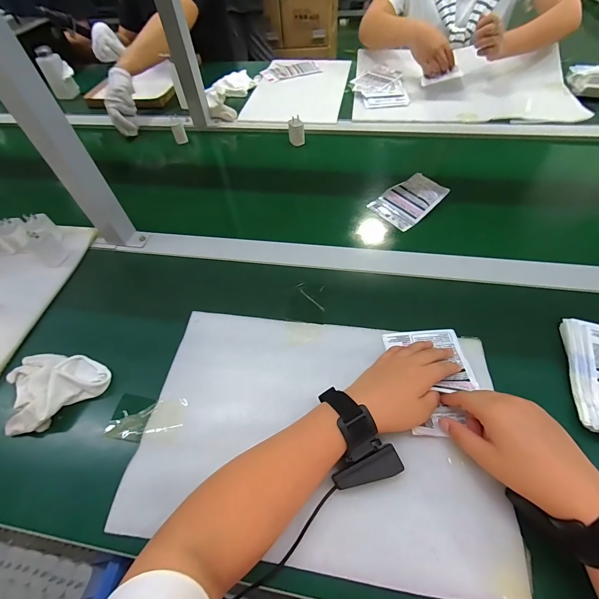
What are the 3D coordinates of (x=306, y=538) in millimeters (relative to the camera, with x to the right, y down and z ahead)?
(6, 234, 312)

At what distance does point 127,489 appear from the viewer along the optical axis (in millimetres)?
344

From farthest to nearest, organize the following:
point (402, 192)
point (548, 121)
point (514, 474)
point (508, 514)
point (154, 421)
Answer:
1. point (548, 121)
2. point (402, 192)
3. point (154, 421)
4. point (508, 514)
5. point (514, 474)

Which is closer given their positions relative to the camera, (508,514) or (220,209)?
(508,514)

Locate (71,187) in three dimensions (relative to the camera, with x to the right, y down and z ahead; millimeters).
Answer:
(-353, -173, 493)

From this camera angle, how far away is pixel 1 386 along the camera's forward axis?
43.7cm

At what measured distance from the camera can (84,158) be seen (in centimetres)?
47.3

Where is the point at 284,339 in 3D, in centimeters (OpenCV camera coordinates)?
(-2.1, 5.6, 44.1)

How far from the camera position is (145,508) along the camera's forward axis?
0.333 meters

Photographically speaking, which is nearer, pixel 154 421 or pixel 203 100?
pixel 154 421

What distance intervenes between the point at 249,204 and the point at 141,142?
0.355 m

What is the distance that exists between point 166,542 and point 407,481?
9.00 inches

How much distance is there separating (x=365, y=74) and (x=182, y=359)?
3.052 feet

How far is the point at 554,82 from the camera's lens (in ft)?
2.828

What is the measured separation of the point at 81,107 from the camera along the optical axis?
1.026m

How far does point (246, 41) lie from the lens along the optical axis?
1829mm

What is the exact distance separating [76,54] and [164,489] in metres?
1.512

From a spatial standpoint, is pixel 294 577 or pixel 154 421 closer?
pixel 294 577

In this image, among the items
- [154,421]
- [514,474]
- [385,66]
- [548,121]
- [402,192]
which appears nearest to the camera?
[514,474]

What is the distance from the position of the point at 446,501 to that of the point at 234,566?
0.205m

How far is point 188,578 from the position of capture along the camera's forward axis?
242 millimetres

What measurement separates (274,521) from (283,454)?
0.179 ft

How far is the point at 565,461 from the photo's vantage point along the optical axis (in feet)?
0.879
